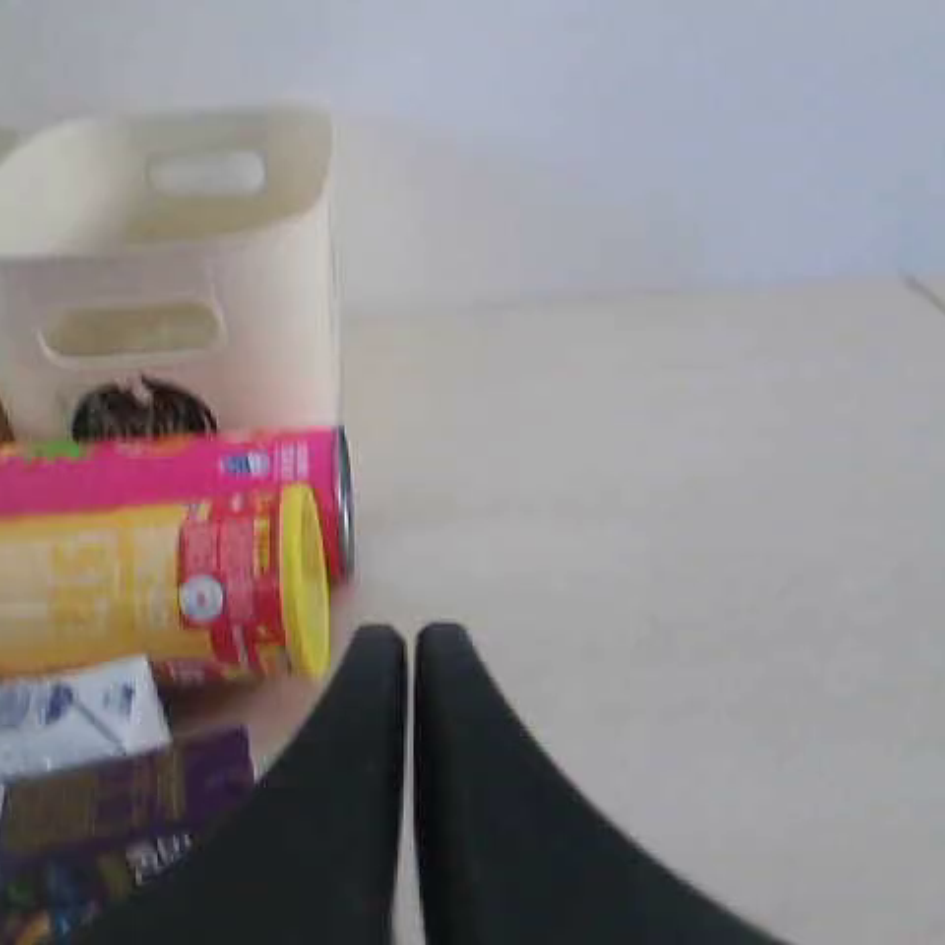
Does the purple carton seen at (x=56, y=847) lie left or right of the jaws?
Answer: left
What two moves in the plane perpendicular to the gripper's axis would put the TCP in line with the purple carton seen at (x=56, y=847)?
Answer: 10.4 cm left, 14.1 cm down
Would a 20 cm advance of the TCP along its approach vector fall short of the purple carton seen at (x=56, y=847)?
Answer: nope
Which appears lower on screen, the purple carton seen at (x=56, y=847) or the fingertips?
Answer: the purple carton seen at (x=56, y=847)
